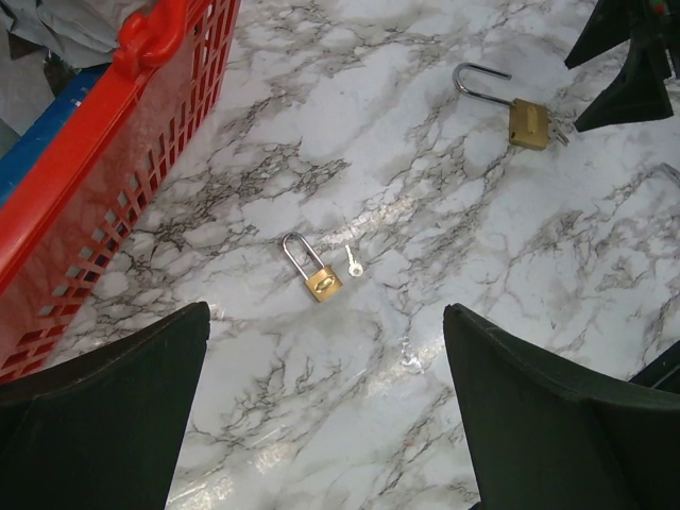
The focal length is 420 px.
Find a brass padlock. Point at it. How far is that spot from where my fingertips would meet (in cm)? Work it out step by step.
Where the fingertips would meet: at (325, 312), depth ~ 14.9 cm
Brass padlock: at (324, 282), depth ~ 40.9 cm
Ahead = object depth - fingertip depth = 40.9 - 14.9 = 26.0 cm
Right of the fingertips ~ -1.2 cm
Down from the fingertips ~ 0.3 cm
Straight-line distance = sqrt(ahead**2 + right**2 + down**2) = sqrt(26.0**2 + (-1.2)**2 + 0.3**2) = 26.0 cm
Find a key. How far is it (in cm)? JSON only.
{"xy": [355, 270], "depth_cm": 43.0}
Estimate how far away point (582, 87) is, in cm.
55.6
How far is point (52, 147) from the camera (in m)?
0.158
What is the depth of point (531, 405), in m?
0.081
